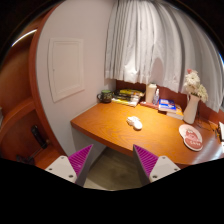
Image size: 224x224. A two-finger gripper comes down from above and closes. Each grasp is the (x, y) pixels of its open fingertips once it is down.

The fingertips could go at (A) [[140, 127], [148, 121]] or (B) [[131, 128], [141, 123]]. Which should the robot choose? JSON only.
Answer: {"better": "B", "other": "finger_hits_object"}

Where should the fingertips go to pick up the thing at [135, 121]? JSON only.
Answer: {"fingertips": [[133, 131], [143, 124]]}

